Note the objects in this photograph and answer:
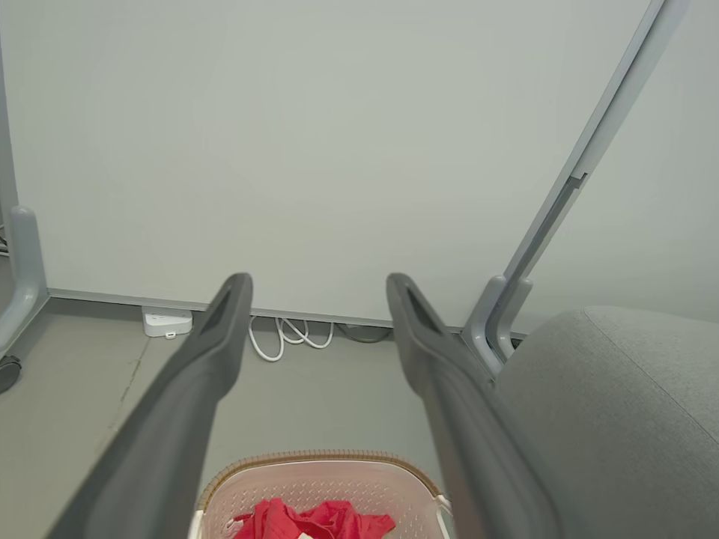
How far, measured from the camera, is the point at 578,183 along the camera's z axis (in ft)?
2.53

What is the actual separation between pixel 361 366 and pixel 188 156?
557 mm

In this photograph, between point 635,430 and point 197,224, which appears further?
point 197,224

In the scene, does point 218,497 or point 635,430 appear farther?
point 635,430

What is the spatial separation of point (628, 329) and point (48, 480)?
0.85 m

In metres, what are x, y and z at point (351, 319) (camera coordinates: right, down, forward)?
(-0.019, 0.113, 0.839)

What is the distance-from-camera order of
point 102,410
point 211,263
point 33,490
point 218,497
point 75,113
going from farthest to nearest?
point 211,263 → point 102,410 → point 75,113 → point 33,490 → point 218,497

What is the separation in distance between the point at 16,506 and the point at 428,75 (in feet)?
2.77

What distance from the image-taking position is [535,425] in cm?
60.0

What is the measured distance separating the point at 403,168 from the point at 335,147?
13.3cm

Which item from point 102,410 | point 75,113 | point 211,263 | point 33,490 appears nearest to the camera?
point 33,490

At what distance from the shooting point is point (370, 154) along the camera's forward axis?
63.7 cm

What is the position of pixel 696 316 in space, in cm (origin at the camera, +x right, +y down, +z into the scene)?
(99.2, 13.8, 111.6)

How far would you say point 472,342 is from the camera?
0.91m

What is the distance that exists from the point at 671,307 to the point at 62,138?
147.2cm

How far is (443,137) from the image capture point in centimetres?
65.1

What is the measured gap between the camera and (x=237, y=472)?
0.41 m

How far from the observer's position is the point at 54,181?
1.769ft

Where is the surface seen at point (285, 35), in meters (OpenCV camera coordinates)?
(-0.107, -0.340, 0.509)

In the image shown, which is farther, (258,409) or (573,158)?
(573,158)

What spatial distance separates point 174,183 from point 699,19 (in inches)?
37.51

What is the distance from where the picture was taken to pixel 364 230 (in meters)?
0.72

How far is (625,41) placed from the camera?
0.63 metres
